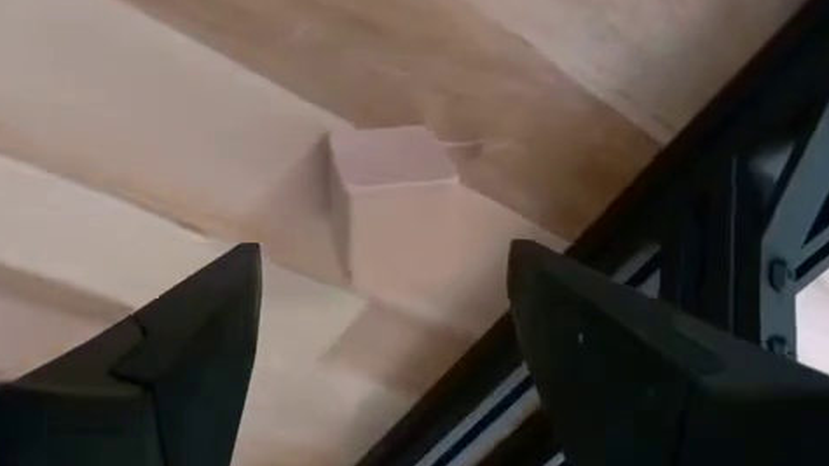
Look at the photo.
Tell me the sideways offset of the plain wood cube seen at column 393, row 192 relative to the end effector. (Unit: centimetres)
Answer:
Right 0.4 cm
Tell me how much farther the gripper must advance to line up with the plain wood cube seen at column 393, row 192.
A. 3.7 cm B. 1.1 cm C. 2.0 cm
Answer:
A
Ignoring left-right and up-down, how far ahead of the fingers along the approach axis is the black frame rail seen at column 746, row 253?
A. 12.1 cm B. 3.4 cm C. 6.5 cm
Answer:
B
